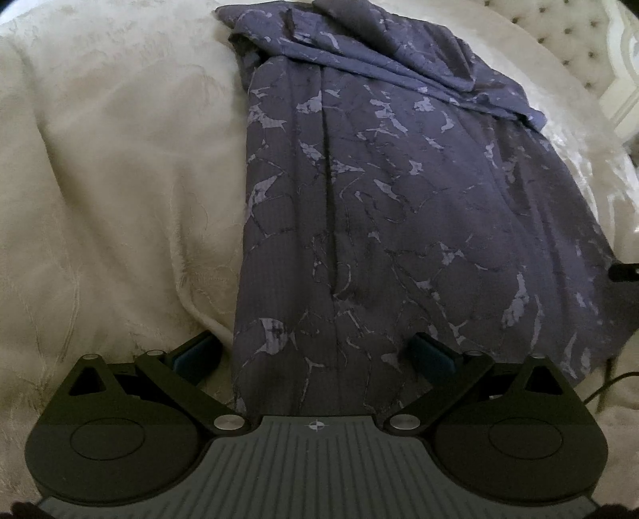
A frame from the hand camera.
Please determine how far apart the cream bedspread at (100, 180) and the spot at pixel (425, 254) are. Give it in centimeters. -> 19
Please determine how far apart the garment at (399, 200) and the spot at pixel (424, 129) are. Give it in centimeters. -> 10
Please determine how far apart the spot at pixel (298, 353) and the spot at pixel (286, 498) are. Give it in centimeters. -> 8
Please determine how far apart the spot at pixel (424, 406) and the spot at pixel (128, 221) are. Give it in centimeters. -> 15
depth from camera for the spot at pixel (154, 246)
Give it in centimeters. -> 13
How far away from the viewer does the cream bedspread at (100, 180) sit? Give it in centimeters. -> 13
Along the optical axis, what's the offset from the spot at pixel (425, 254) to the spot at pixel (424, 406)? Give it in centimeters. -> -10
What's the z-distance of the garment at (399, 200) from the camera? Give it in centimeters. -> 18
